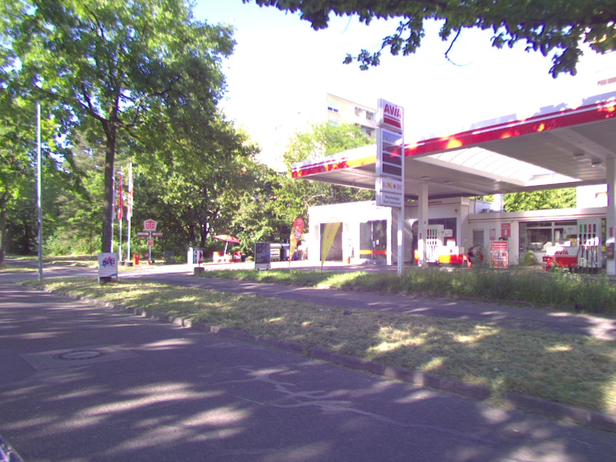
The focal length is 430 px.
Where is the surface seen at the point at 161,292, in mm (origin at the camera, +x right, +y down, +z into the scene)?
(-4350, 1770, 13086)

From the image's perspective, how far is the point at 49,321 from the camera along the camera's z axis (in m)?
8.72

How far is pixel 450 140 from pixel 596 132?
4.60 m

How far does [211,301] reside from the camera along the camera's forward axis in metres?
11.3

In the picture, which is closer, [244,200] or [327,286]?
[327,286]

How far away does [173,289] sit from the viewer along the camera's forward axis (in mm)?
13928

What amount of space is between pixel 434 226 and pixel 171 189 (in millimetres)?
21267

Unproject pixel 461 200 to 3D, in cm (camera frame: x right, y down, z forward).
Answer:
(982, -189, 2673)

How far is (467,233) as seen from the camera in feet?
89.3

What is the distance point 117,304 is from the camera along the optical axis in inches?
468

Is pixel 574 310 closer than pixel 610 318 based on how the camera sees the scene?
No

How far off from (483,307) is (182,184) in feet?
94.0

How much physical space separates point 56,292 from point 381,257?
19423 mm

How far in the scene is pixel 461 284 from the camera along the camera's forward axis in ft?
39.0

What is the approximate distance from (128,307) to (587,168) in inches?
805

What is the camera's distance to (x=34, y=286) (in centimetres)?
1722

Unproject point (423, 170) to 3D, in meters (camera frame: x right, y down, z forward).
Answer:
(5.71, -2.89, 20.73)

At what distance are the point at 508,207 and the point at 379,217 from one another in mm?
9396

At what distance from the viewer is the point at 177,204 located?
34040 millimetres

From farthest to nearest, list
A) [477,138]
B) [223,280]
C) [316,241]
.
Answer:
[316,241], [223,280], [477,138]

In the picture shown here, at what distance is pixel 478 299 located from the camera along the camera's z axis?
35.8ft

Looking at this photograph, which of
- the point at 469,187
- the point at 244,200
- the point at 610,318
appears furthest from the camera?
the point at 244,200

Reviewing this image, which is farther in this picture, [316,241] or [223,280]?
[316,241]
